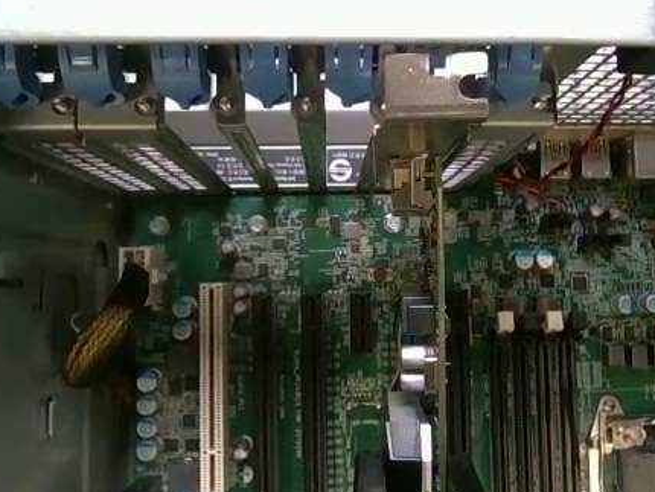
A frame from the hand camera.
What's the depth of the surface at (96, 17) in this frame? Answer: about 11.2cm
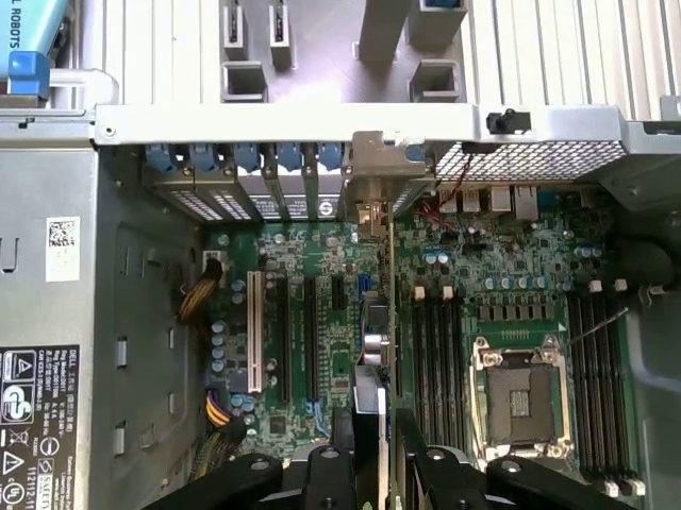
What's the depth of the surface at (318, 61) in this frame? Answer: about 35.5cm
